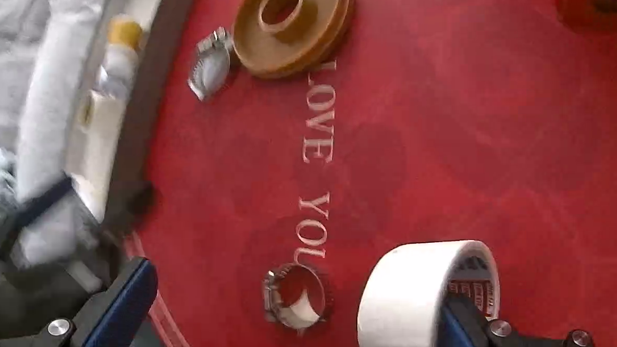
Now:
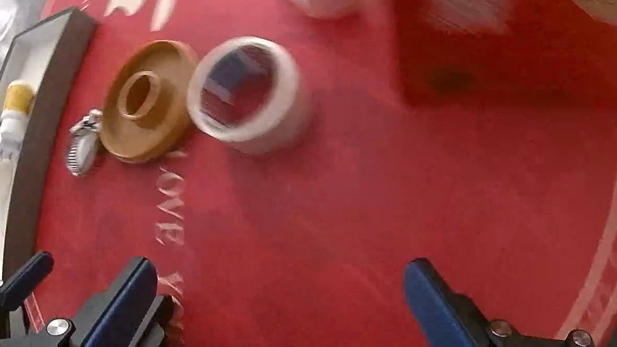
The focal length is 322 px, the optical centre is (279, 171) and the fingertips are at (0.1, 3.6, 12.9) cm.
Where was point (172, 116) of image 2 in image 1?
[319, 28]
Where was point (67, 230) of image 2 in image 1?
[186, 159]
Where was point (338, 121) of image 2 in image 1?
[500, 35]
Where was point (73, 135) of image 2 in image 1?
[198, 57]
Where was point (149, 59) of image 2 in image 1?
out of view
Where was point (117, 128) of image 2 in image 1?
[252, 46]
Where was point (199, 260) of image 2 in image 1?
[353, 178]
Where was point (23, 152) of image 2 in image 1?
[133, 86]
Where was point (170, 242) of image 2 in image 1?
[318, 159]
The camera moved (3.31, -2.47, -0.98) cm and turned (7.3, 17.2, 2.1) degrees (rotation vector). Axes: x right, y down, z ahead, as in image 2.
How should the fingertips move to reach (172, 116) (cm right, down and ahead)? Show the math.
Same point in image 1: (319, 28)
Lens distortion: too large to triangulate
Depth ≈ 17.8 cm
Right of the camera ≈ -6.2 cm
Down from the camera ≈ -3.1 cm
From the fingertips = (right, down, depth) − fingertips = (-6.2, -3.1, 17.8) − (0.1, 3.6, 12.9) = (-6.3, -6.7, 4.9) cm
If I closed now, would that point be between the fingertips? no
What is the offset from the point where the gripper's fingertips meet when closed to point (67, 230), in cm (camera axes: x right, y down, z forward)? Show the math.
Same point in image 1: (186, 159)
Lens distortion: too large to triangulate
Depth ≈ 21.9 cm
Right of the camera ≈ -17.4 cm
Down from the camera ≈ 4.8 cm
From the fingertips = (right, down, depth) − fingertips = (-17.4, 4.8, 21.9) − (0.1, 3.6, 12.9) = (-17.5, 1.2, 9.0) cm
If I closed now, would that point be between the fingertips? no
